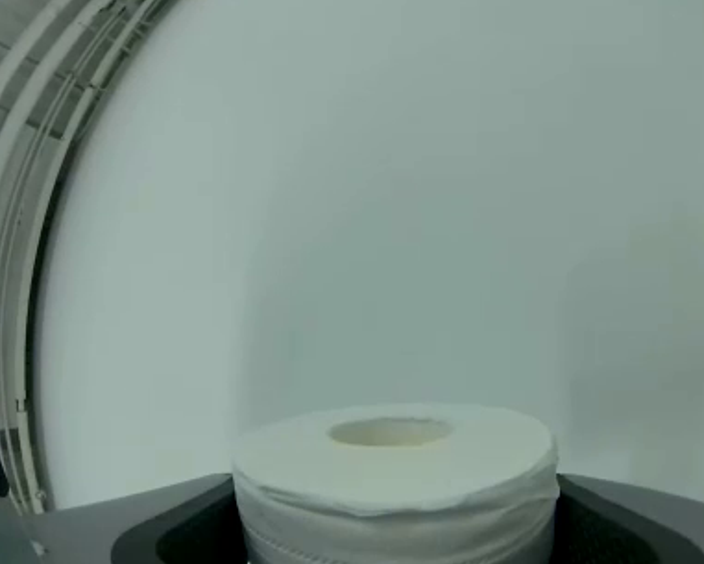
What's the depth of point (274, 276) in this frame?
approximately 24.6 cm

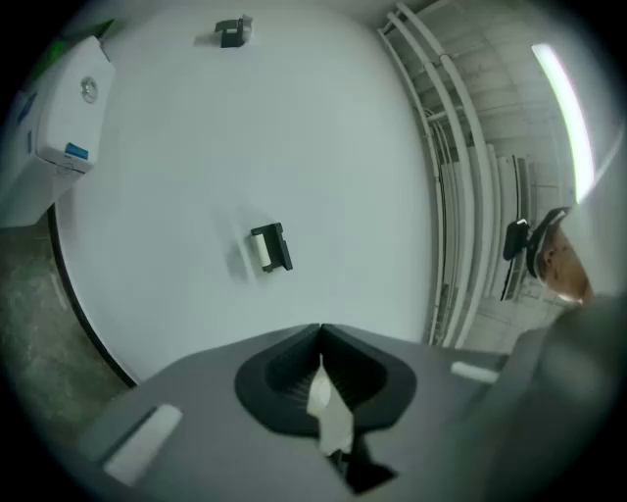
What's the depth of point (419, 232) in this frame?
approximately 37.0 cm

